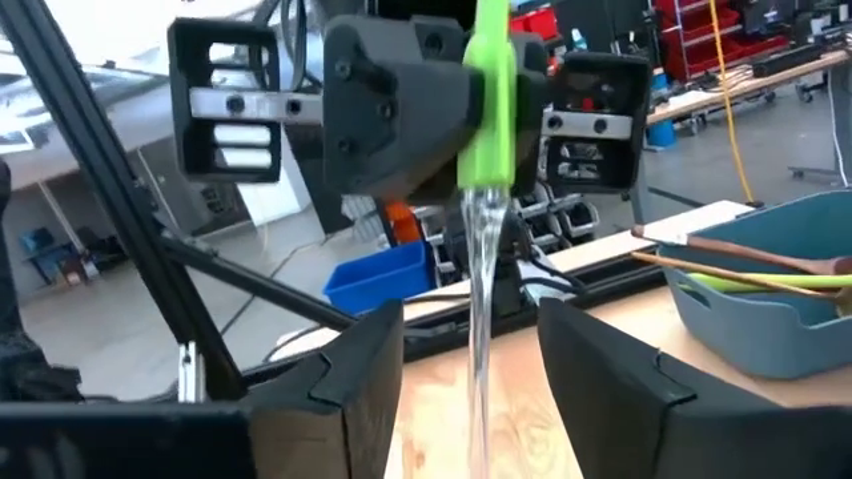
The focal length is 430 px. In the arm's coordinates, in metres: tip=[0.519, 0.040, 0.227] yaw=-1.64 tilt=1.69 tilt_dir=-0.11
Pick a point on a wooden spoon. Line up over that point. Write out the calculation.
Wooden spoon: pixel (827, 268)
Going straight down, the gripper lands: below the picture
Error right in the picture: about 0.292 m
Error up in the picture: about 0.248 m
Picture right, in the arm's axes = (cos(yaw), sin(yaw)) = (cos(-1.64), sin(-1.64)) = (-0.069, -0.998)
Picture up, in the arm's axes = (-sin(yaw), cos(yaw)) = (0.998, -0.069)
Move = error right * picture right + error up * picture up = 0.292 * (-0.069, -0.998) + 0.248 * (0.998, -0.069) = (0.227, -0.309) m
New position = tip + move = (0.519, 0.040) + (0.227, -0.309) = (0.746, -0.269) m
Distance to move = sqrt(0.227^2 + (-0.309)^2) = 0.383 m
Lined up before the move (within 0.02 m)? 0.383 >= 0.02, so no
